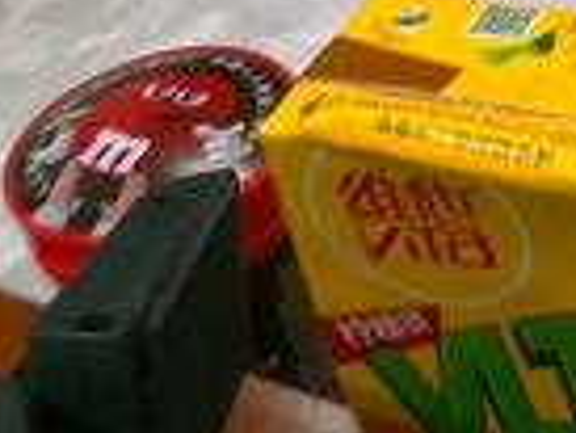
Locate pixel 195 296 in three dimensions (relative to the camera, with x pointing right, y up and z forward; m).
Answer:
(-0.008, -0.007, 0.084)

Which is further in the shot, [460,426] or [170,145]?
[170,145]

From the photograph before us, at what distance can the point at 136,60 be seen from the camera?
215 mm

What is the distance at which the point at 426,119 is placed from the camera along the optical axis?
119 millimetres

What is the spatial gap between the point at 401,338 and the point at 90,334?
82 millimetres

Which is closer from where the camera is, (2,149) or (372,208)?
(372,208)

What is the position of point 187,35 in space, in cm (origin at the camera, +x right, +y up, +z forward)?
(-2.7, 5.0, 25.5)

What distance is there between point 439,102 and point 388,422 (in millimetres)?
57

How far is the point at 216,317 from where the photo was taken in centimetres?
9.1

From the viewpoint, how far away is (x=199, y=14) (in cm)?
25.6

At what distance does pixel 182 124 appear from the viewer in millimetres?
190

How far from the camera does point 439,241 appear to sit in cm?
12.7

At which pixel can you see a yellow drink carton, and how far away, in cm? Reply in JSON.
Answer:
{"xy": [515, 203], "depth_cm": 11.3}

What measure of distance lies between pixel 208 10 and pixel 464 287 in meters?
0.15

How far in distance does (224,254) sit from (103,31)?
15.8 centimetres

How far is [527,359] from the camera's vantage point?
13.3cm

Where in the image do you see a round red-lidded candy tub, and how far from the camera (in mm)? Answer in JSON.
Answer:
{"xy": [124, 145], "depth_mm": 190}

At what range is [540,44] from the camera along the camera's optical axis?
0.414 feet

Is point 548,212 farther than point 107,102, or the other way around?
point 107,102
